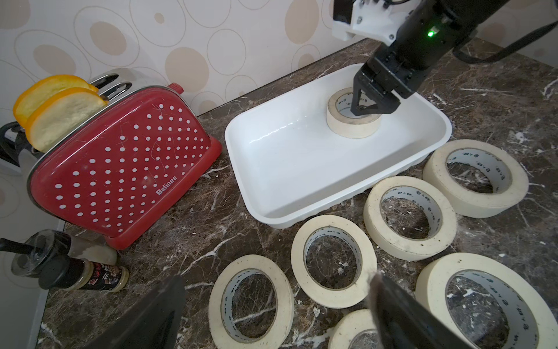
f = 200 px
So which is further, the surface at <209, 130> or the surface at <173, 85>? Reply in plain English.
Looks like the surface at <209, 130>.
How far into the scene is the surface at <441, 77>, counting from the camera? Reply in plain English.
About 460 mm.
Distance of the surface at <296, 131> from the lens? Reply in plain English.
449 mm or so.
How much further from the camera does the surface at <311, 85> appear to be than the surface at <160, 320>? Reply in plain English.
It's 347 mm deeper.
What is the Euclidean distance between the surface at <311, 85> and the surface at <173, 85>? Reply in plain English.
~288 mm
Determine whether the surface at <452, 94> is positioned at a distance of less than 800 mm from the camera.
Yes.
